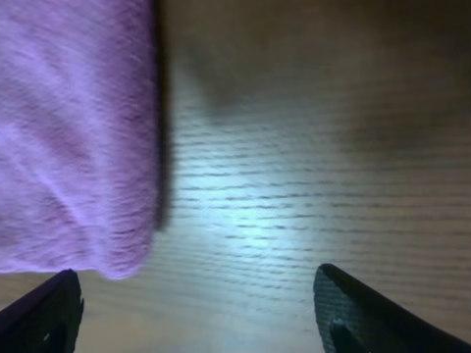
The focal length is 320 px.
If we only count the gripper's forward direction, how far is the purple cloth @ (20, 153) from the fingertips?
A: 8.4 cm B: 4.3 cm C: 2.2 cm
A

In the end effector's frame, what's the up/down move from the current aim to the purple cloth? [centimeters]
1.2 cm up.

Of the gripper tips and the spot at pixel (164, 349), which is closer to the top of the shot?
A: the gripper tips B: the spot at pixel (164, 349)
A

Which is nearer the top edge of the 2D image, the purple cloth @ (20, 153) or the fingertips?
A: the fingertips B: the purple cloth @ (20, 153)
B

